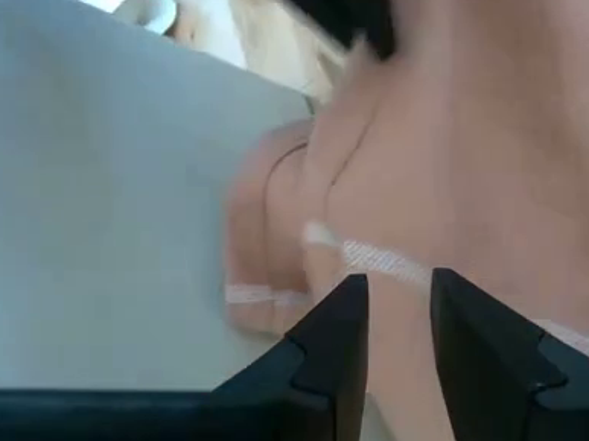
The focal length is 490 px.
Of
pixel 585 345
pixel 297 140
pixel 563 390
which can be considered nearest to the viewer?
pixel 563 390

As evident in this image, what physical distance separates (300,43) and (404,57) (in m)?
0.184

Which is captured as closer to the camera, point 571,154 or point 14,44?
point 571,154

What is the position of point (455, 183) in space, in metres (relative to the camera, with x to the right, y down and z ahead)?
(0.046, -0.011, 0.135)

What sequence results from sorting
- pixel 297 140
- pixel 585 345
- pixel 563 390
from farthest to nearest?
pixel 297 140
pixel 585 345
pixel 563 390

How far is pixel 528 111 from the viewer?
12.8 centimetres

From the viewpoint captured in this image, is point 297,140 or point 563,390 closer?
point 563,390

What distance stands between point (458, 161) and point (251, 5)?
269 mm

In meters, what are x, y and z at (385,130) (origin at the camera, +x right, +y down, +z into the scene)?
(0.027, -0.027, 0.143)

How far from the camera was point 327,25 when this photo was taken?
13.9 centimetres

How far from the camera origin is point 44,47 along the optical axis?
0.198m

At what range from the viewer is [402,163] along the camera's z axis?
0.457ft

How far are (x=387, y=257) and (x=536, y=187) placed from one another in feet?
0.149

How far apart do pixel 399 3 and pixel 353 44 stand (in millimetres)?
18

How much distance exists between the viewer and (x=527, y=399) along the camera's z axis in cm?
5.8

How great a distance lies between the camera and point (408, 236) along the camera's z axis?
138mm

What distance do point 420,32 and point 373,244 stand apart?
0.063m

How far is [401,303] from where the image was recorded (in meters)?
0.137

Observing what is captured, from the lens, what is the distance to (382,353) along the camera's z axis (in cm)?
14.0

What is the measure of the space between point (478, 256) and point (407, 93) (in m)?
0.051

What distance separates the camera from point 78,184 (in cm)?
17.6

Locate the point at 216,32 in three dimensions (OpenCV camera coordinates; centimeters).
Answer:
(-5.8, -14.4, 38.4)
